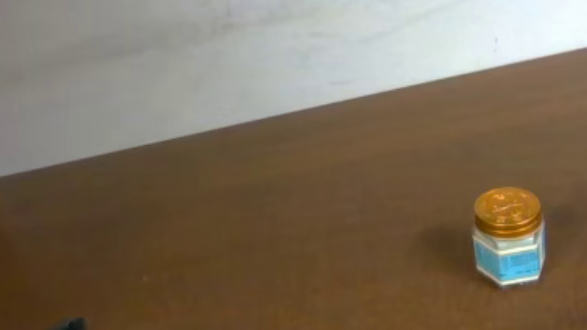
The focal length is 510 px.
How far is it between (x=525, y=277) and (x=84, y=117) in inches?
22.29

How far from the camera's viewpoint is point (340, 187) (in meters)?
0.462

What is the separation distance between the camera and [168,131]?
67.2 centimetres

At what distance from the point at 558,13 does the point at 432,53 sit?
151 mm

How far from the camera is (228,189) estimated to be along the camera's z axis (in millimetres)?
517

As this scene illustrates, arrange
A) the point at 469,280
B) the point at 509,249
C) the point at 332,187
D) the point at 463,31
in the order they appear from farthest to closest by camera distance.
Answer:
1. the point at 463,31
2. the point at 332,187
3. the point at 469,280
4. the point at 509,249

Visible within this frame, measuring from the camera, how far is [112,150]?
69.3 centimetres

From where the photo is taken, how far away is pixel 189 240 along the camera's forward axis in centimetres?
45.9

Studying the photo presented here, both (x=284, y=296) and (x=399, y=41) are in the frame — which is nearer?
(x=284, y=296)

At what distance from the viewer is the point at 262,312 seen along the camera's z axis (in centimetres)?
35.5

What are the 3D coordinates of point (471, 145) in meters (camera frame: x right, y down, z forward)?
(0.166, -0.018, 0.458)

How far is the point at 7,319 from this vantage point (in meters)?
0.435

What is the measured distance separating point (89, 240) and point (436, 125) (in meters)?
0.362

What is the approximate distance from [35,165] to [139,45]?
0.784ft

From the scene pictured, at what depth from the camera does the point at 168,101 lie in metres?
0.650

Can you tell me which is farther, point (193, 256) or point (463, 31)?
point (463, 31)

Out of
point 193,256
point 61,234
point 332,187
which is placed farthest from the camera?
point 61,234

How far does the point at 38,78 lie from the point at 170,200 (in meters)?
0.262

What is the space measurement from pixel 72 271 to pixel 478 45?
1.610ft

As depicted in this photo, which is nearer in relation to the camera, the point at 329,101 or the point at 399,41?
the point at 399,41

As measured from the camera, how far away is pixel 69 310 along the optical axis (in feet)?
1.379

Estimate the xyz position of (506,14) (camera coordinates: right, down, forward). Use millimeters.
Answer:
(246, -174, 560)

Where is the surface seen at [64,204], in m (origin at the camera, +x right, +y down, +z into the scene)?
(-0.255, 0.044, 0.594)
